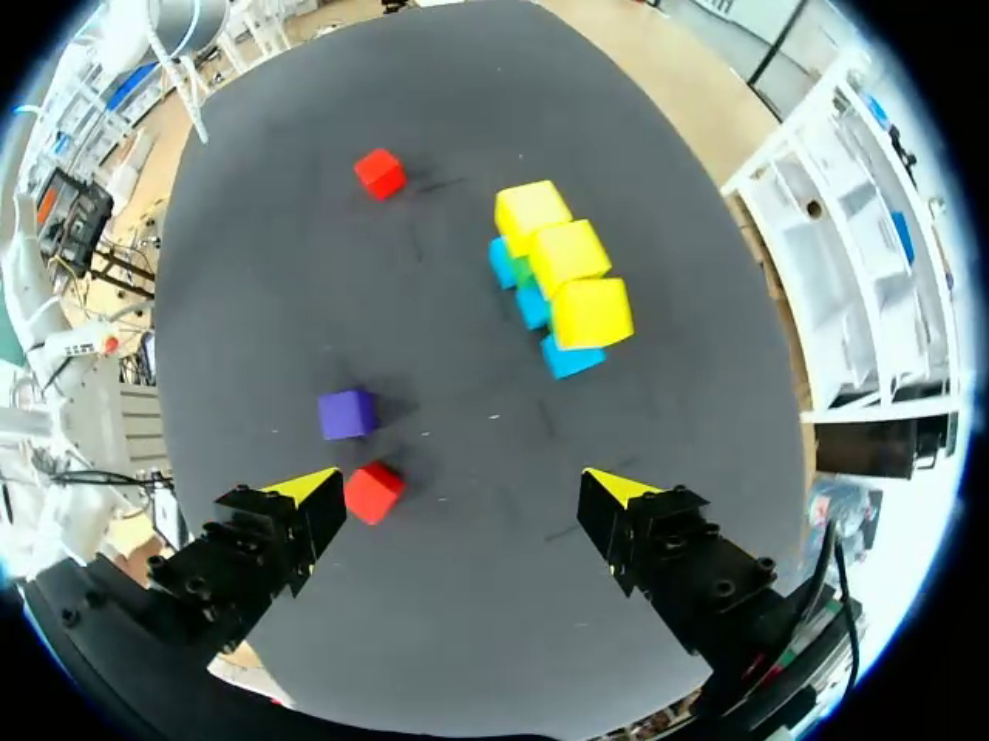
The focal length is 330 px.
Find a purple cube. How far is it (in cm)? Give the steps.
Location: (348, 414)
Endpoints: (345, 389), (352, 437)
Span in the image = sqrt((352 - 345)**2 + (437 - 389)**2) = 49 px
Actual span ~ 3.1 cm
Distance from the camera = focal length * actual span / span in the image = 330 * 3.1 / 49 = 20.9 cm
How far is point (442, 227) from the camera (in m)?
0.248
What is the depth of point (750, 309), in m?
0.228
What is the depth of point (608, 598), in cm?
19.8
